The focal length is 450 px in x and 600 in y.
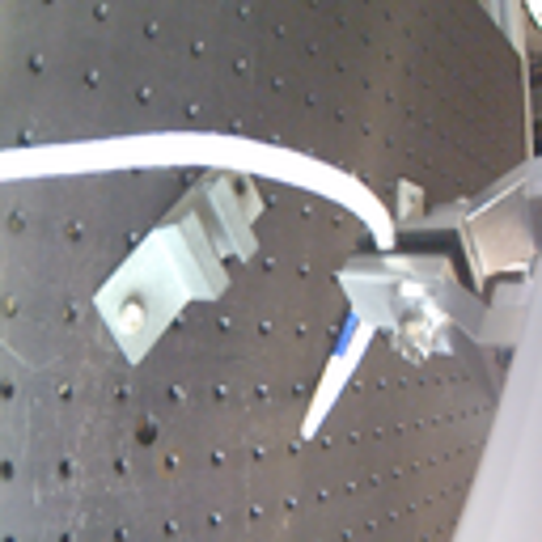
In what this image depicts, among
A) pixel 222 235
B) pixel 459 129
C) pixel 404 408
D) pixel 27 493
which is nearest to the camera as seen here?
pixel 27 493

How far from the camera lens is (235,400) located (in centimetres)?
22.3

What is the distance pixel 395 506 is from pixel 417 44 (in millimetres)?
269

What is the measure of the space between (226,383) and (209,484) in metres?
0.039

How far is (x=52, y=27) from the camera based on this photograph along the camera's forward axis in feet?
0.558

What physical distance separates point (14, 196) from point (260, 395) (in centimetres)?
14.1

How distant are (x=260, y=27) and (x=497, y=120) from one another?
1.021 ft

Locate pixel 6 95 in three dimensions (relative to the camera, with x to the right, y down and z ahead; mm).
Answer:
(-107, -55, 159)

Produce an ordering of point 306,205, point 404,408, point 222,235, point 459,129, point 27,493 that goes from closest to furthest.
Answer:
point 27,493
point 222,235
point 306,205
point 404,408
point 459,129

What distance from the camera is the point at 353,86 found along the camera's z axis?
28.3cm

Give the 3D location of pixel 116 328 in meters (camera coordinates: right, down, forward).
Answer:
(-0.065, 0.017, 0.184)

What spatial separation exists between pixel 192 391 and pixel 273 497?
0.069m

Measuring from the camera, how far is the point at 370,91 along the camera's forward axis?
293 mm

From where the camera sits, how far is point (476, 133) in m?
0.391

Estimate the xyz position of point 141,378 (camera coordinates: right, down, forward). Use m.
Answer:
(-0.056, 0.035, 0.193)

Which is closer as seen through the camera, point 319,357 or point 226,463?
point 226,463

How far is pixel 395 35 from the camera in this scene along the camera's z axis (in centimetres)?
31.6

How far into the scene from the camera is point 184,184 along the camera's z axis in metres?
0.209

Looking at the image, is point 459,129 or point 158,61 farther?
point 459,129

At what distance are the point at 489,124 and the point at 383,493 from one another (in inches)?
11.54

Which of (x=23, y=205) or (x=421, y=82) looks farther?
(x=421, y=82)

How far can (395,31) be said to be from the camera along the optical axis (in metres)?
0.316

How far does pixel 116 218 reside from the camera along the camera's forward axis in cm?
18.8
